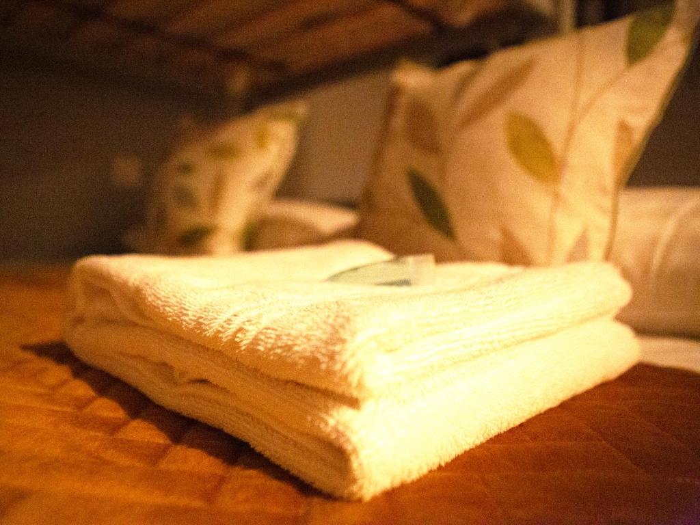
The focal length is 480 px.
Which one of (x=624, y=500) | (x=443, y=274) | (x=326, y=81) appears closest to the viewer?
(x=624, y=500)

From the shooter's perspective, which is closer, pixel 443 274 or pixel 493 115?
pixel 443 274

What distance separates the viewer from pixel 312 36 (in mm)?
1468

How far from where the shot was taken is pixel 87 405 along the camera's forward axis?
42cm

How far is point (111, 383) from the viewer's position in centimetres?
47

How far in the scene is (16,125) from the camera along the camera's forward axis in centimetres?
165

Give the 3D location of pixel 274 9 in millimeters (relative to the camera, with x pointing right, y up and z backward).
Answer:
(-209, 698, -1313)

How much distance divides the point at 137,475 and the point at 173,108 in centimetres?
200

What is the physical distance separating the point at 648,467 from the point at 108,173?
1.99 m

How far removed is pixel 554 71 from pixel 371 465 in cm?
65

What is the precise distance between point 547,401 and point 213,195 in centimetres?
99

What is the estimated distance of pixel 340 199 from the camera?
159cm

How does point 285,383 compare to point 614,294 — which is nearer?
point 285,383

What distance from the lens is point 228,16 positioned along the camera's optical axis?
1365mm

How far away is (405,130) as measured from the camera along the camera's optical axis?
2.72 ft

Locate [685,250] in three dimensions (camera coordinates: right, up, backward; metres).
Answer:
(0.44, 0.02, -0.63)

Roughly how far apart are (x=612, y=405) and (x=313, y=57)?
1529mm

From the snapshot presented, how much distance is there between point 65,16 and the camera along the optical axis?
1411 mm

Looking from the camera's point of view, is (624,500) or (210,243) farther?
(210,243)

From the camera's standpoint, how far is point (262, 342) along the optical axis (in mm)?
311

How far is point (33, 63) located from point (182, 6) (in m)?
0.74

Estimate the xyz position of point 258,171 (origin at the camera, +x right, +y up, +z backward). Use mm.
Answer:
(-232, 232, -1209)

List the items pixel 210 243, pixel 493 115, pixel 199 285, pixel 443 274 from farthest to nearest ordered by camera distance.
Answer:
pixel 210 243
pixel 493 115
pixel 443 274
pixel 199 285
